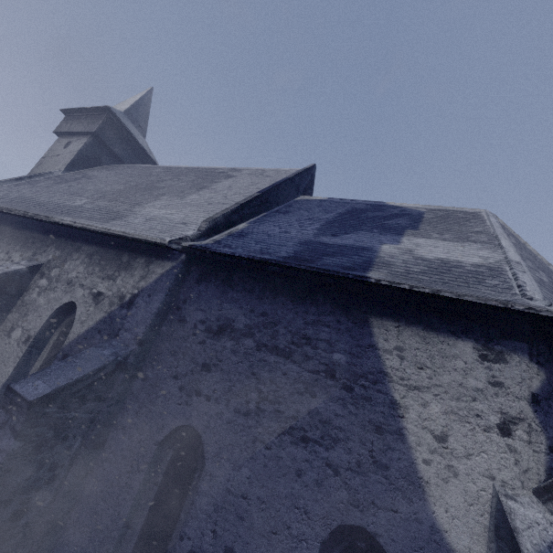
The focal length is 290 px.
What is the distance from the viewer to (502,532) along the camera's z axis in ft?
10.4

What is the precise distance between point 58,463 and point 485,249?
27.9 ft

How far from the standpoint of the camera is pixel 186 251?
624cm

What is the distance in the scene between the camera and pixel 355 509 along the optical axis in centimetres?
380

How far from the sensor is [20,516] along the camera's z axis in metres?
4.34

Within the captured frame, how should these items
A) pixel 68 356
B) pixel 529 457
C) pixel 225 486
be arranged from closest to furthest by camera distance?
1. pixel 529 457
2. pixel 225 486
3. pixel 68 356

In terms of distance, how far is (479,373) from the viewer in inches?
157

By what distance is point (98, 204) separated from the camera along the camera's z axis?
9.25m

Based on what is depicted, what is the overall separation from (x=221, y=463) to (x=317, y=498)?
152 cm

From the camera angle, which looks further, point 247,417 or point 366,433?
point 247,417

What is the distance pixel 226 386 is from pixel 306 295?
210cm

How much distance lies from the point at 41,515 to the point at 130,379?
2.23m

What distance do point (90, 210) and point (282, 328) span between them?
23.8ft

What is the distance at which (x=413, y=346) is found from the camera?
4.37 meters

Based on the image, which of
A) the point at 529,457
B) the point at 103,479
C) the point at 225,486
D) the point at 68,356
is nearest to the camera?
the point at 529,457

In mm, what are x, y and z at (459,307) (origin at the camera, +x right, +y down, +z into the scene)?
(2735, 461, 4393)

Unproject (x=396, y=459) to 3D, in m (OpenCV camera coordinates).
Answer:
(1.57, 2.40, 3.88)

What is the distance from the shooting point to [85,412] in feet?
16.2

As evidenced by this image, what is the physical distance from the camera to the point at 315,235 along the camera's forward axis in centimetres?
688

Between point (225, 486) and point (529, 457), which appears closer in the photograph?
point (529, 457)

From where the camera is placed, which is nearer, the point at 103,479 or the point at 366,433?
the point at 366,433

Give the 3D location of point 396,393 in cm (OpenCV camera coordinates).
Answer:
(170, 166, 419)

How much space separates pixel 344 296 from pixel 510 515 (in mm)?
3194
